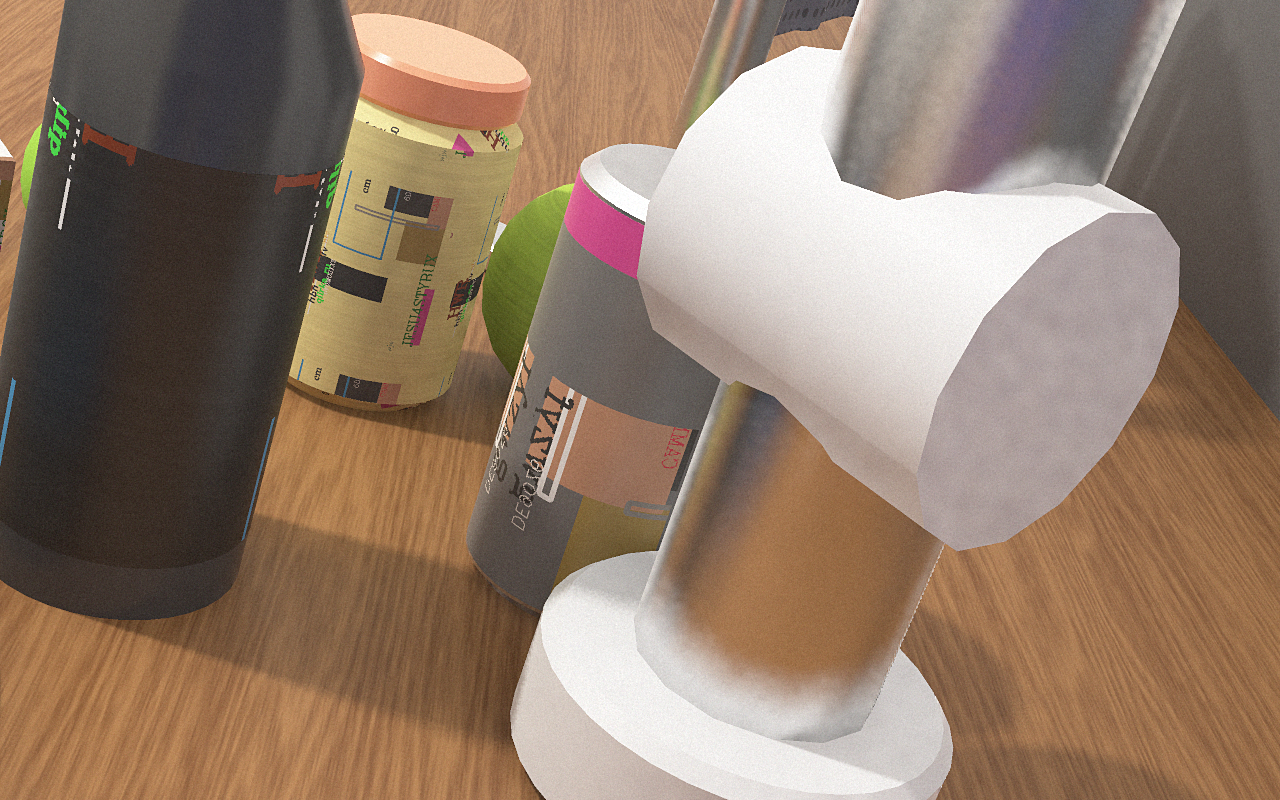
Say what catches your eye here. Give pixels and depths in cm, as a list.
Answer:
- jar (410,215): 53.5 cm

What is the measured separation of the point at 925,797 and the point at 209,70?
226mm

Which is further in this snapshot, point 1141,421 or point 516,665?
point 1141,421

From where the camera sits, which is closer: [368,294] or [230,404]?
[230,404]

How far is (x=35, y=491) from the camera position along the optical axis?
1.370 ft

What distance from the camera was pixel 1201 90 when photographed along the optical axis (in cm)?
104.1

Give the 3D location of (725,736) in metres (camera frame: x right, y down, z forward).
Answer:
(0.019, 0.076, 0.402)

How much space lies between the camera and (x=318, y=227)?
0.414 m

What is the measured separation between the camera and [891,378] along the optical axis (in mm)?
349

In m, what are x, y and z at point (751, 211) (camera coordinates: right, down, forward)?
(0.023, -0.039, 0.374)

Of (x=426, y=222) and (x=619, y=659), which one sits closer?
(x=619, y=659)

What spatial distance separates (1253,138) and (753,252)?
669 millimetres

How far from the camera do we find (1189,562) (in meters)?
0.664

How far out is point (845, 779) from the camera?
0.401 m

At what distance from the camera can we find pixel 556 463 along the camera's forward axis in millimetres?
470

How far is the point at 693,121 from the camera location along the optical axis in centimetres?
65.6

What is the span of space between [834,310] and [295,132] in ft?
0.409
